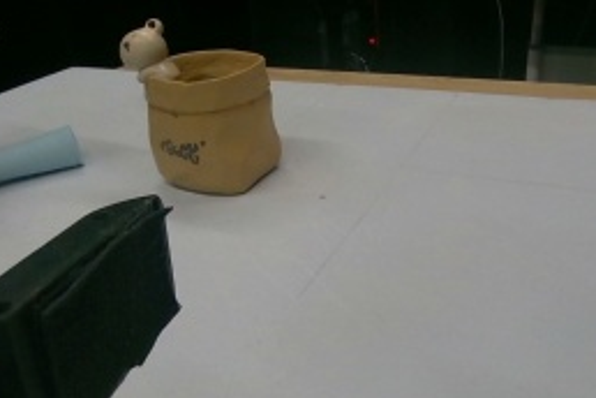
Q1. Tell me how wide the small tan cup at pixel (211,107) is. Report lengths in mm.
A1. 75 millimetres.

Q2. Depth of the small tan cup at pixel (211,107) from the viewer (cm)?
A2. 29.5 centimetres.

